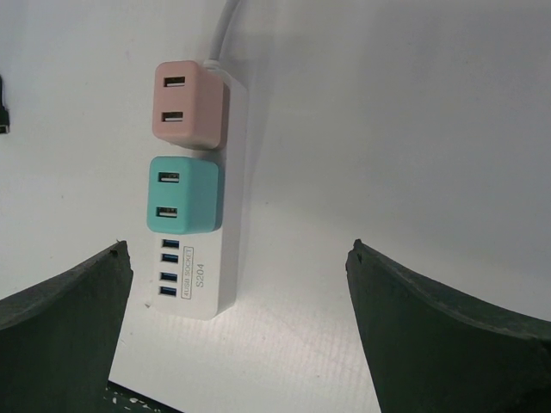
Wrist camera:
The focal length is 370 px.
- Suppose someone pokes the teal adapter so it slides left in the picture; does it go toward the centre or away from the centre of the frame?
= away from the centre
- With y measured downward from the top of the image, whose center has the higher y number, the plug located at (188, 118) or the teal adapter?
= the teal adapter
